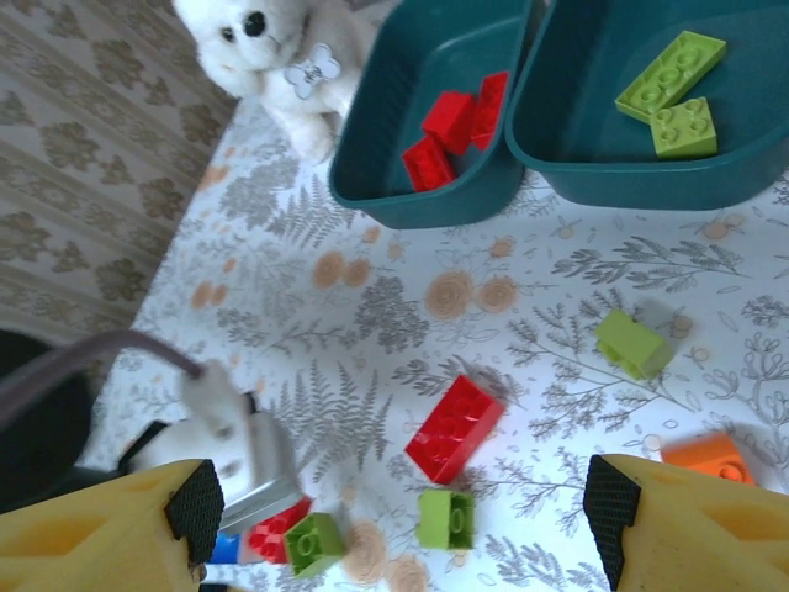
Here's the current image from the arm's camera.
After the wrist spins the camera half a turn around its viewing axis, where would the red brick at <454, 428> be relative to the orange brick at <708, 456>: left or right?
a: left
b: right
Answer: b: right
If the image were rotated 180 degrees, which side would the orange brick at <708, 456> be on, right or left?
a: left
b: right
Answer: a: left
